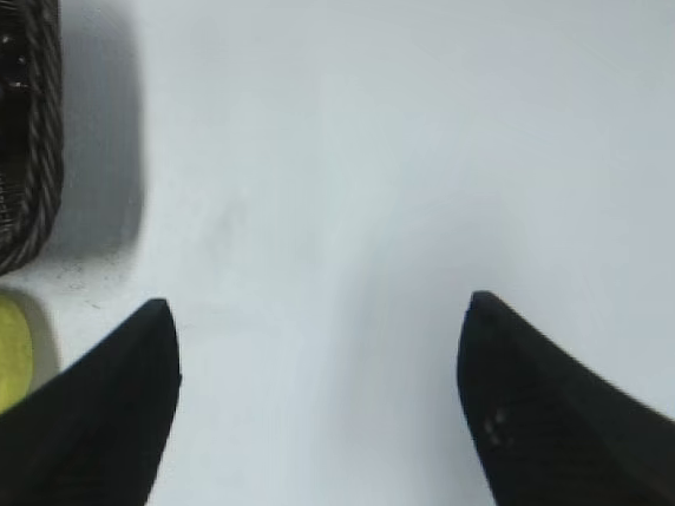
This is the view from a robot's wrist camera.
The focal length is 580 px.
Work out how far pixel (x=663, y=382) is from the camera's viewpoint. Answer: Approx. 15.4 in.
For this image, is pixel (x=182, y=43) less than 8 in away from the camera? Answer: No.
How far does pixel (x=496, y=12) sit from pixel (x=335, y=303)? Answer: Approx. 9.0 in.
